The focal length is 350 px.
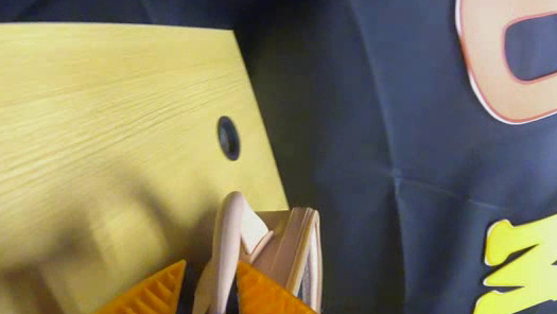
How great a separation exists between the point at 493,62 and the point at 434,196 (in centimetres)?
24.4

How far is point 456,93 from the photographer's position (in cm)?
42.4

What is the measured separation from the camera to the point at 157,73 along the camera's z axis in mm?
258

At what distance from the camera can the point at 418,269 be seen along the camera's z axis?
0.536 m

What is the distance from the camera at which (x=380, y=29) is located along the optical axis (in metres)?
0.409

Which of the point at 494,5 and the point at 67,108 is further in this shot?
the point at 494,5

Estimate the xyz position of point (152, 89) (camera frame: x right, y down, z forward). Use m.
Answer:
(-0.100, -0.060, 0.248)

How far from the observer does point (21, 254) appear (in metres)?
0.116

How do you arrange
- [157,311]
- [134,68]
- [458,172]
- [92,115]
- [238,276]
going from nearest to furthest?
[157,311] → [238,276] → [92,115] → [134,68] → [458,172]

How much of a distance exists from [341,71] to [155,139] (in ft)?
0.970

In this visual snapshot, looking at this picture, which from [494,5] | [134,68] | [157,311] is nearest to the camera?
[157,311]

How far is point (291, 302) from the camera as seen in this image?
114 millimetres

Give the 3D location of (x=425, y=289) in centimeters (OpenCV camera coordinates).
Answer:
(28.6, 28.6, 54.9)

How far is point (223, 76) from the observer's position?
0.391 meters

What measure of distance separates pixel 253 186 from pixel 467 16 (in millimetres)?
396

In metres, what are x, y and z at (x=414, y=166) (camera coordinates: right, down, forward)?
(0.203, 0.019, 0.474)

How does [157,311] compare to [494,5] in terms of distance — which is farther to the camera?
[494,5]

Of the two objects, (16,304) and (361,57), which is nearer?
(16,304)

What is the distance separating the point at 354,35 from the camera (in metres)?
0.419

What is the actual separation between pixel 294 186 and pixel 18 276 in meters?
0.447

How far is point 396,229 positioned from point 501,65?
328mm

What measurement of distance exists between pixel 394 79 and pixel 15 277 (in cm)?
46.4

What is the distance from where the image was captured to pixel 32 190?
131mm
